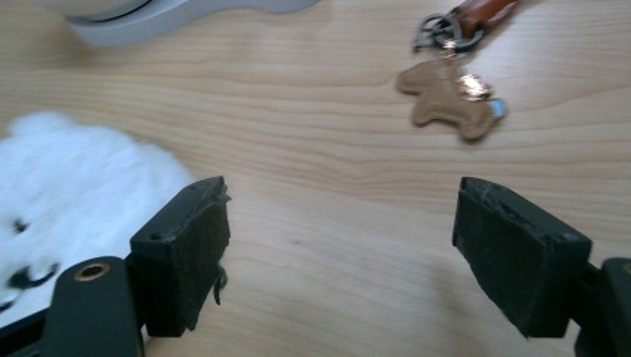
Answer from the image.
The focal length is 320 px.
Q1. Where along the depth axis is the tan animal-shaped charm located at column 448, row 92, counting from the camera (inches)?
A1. About 6.3 in

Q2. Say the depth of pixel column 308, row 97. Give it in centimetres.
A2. About 18.5 cm

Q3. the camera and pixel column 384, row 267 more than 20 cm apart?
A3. No

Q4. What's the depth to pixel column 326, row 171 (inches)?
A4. About 6.1 in

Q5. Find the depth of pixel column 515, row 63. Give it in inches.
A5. About 6.7 in

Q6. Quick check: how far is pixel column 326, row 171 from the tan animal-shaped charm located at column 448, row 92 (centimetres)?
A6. About 7.3 cm

